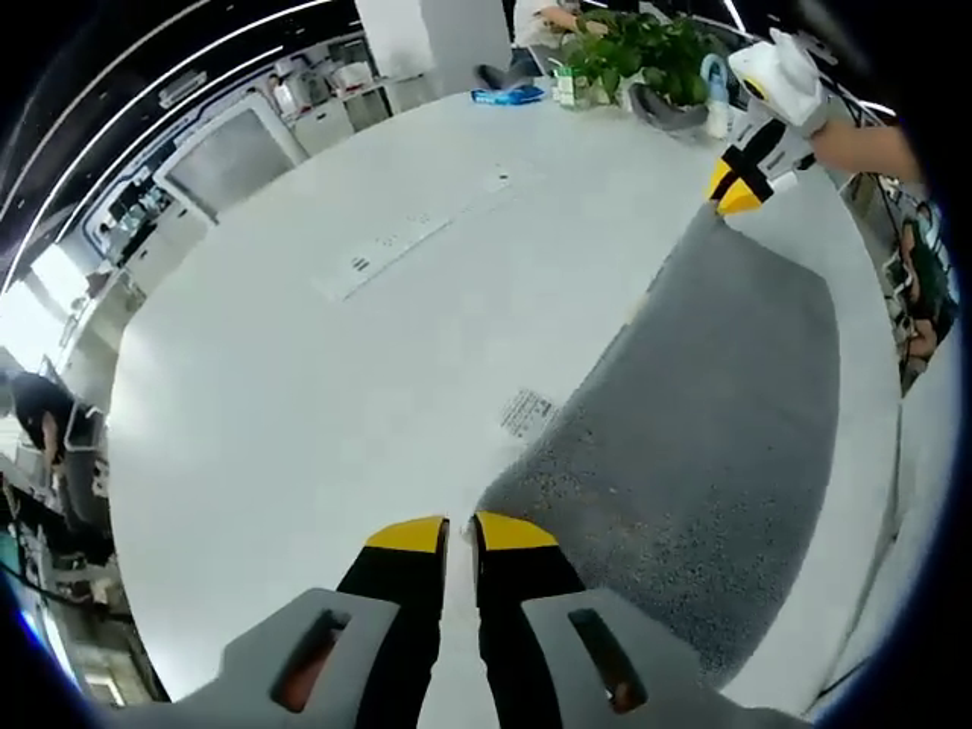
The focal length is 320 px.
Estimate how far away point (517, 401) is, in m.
0.19
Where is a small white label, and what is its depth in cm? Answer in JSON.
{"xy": [527, 413], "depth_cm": 18.3}
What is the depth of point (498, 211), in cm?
29.6
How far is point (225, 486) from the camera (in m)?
0.19
